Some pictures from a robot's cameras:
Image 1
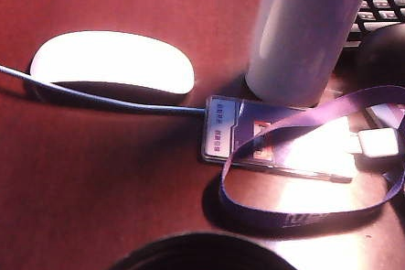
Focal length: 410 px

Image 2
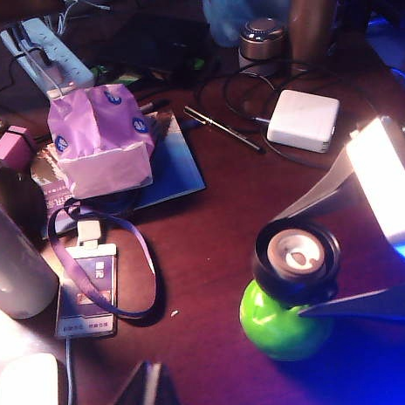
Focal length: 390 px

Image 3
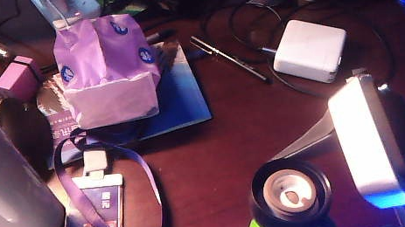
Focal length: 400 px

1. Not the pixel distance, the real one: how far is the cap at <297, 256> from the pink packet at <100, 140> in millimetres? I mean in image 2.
250
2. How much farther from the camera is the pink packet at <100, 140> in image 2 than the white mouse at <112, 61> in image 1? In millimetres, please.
137
